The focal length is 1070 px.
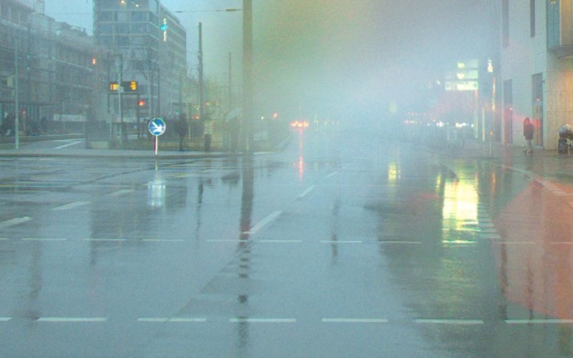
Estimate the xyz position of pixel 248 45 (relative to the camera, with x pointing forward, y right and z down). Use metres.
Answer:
(45.59, -1.60, -5.39)

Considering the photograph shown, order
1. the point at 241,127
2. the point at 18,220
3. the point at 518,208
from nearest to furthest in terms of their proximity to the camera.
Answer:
the point at 18,220 < the point at 241,127 < the point at 518,208

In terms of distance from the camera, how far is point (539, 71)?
51732 millimetres

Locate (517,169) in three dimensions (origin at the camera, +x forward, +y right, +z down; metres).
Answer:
(55.85, 12.18, -0.46)

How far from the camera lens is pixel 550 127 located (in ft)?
164

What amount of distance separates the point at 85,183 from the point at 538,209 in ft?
86.3

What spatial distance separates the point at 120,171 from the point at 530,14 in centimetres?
2412

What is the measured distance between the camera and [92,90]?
39305 mm

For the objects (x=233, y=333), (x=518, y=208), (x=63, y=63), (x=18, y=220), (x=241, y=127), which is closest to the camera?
(x=233, y=333)

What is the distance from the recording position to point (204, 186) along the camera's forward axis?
40.0 m

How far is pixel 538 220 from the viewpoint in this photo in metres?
55.6

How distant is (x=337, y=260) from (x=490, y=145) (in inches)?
1814

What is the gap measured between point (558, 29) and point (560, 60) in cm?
545

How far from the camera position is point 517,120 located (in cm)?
5727

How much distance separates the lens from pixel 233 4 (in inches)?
1555

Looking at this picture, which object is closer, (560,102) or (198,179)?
(198,179)

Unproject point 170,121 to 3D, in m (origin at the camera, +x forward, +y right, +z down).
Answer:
(39.76, -4.25, -2.03)

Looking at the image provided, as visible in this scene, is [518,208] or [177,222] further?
[518,208]

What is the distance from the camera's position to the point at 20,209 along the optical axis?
1705 cm

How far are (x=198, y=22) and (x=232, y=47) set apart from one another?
1531 mm

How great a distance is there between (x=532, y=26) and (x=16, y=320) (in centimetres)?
4825

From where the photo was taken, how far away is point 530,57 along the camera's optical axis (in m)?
53.6

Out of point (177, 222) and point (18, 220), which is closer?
point (18, 220)
